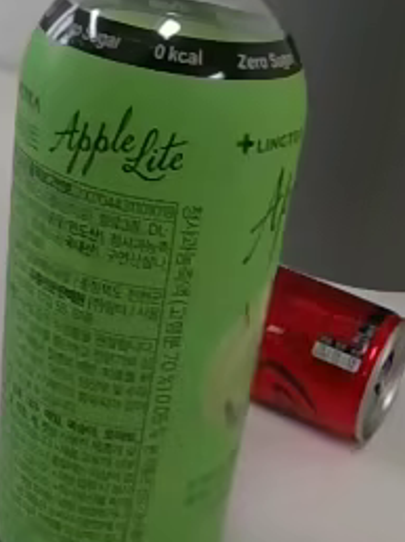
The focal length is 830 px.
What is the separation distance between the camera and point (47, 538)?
0.206 metres

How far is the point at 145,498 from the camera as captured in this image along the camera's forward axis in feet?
0.646

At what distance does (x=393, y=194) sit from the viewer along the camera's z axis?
427 millimetres

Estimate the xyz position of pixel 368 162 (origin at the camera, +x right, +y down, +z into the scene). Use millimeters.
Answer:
(86, -56, 419)

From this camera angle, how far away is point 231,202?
166 mm

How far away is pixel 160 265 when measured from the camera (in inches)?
6.62

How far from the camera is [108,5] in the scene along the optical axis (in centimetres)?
15.7

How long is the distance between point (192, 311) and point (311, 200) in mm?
276

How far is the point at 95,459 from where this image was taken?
0.191 metres

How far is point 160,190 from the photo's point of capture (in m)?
0.160

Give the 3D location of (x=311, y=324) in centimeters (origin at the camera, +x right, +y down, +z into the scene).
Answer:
(4.2, 2.0, 31.1)

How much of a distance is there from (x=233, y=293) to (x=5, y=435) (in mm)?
72

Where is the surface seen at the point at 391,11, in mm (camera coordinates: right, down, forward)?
(88, -121, 375)

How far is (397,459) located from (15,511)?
16.6 cm

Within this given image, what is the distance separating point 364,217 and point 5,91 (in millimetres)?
368

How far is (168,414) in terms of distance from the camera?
0.612 feet

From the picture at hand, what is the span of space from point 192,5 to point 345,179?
280 mm
